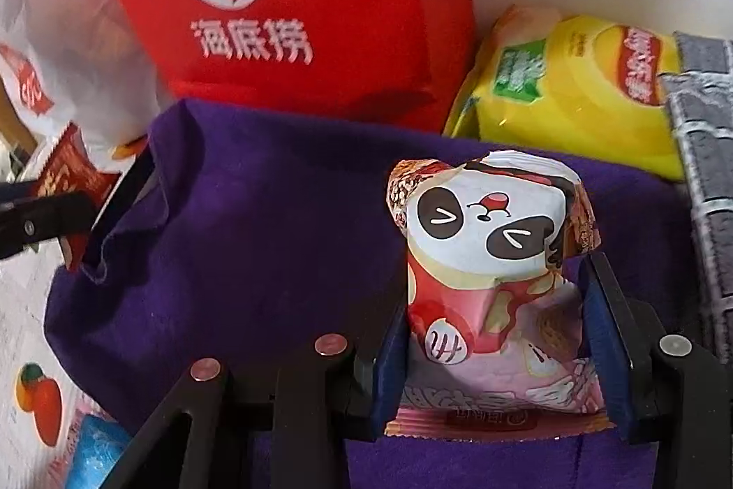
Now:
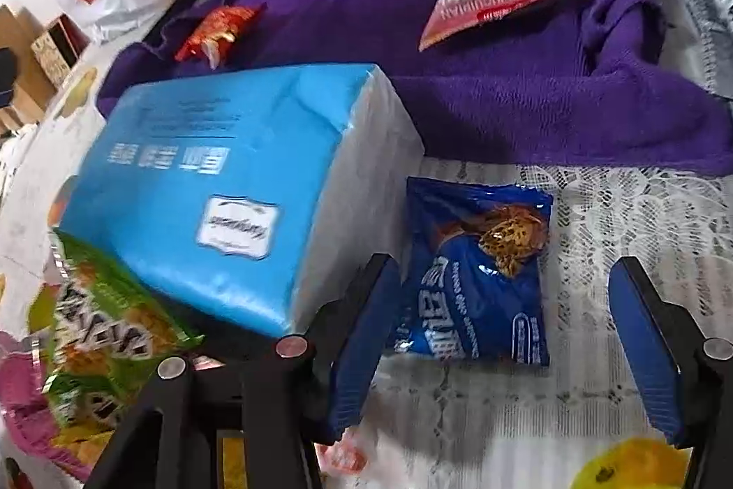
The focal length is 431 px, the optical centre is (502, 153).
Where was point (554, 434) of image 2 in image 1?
out of view
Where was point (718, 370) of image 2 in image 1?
on the gripper
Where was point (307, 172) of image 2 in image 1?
out of view
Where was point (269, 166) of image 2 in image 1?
out of view
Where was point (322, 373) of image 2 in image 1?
on the gripper
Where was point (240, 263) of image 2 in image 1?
out of view
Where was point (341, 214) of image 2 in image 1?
out of view
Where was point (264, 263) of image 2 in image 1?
out of view
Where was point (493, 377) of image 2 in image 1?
out of view
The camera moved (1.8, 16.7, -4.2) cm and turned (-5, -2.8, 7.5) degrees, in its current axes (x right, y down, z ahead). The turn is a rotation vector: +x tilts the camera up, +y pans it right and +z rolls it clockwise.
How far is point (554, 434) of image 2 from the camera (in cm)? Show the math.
Same point in image 1: out of view, so can't triangulate
Estimated depth ≈ 11.0 cm
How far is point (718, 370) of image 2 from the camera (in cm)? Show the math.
Same point in image 1: it moves with the camera, so can't triangulate
Estimated depth ≈ 6.2 cm
